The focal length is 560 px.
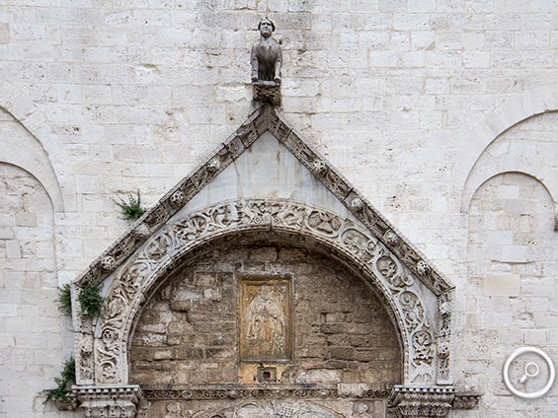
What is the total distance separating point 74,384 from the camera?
19.4 feet

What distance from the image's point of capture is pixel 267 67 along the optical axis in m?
5.69

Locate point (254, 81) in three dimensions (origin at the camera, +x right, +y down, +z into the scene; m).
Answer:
(-0.25, -1.30, 5.65)

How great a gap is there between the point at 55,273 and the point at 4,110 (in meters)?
1.89

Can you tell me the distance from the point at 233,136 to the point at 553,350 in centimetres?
434

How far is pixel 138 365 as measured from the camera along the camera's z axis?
20.7 feet

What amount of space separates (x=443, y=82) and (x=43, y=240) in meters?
4.84

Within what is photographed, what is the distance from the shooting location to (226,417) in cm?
640

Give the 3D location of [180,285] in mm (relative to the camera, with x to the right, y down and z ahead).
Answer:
(-1135, 879, 6374)

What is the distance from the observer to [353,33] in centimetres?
633

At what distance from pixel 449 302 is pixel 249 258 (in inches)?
88.8

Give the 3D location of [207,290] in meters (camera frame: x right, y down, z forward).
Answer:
(-0.82, 0.93, 6.38)

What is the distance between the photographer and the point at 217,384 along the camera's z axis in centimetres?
635

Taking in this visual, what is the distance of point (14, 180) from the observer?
20.2 feet

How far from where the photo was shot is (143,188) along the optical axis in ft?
20.3

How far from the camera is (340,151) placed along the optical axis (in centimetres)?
634

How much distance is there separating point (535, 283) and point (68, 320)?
527 centimetres

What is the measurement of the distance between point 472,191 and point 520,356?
6.40 feet
